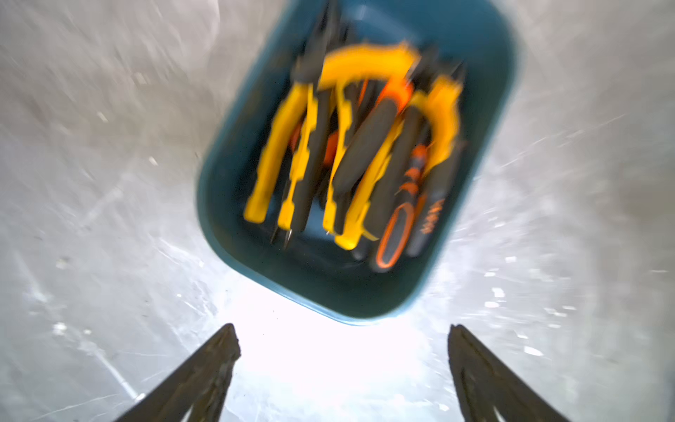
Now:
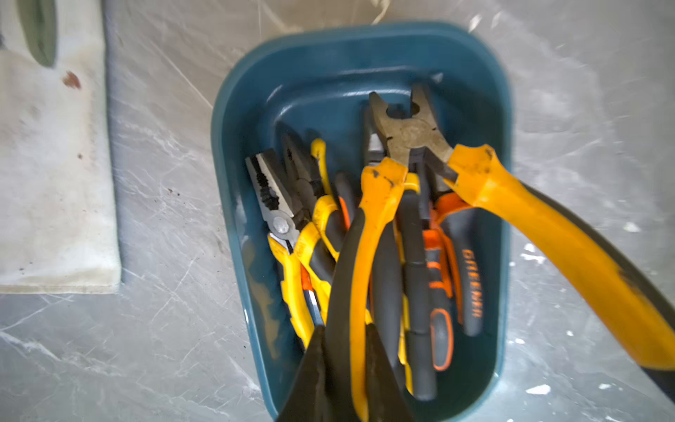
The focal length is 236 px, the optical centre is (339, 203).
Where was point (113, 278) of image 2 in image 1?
out of view
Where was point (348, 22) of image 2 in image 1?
out of view
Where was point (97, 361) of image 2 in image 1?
out of view
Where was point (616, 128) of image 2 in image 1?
hidden
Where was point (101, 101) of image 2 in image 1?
out of view
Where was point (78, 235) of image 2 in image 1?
out of view
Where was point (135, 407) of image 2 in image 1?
out of view
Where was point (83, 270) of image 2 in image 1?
out of view
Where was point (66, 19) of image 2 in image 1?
out of view
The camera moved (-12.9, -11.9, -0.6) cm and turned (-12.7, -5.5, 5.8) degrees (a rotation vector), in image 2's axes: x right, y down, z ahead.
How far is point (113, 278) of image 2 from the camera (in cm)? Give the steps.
Same point in image 1: out of view, so can't triangulate
Estimated depth ≈ 19.1 cm
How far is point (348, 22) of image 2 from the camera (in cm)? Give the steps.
Same point in image 1: out of view, so can't triangulate
Estimated depth ≈ 17.3 cm
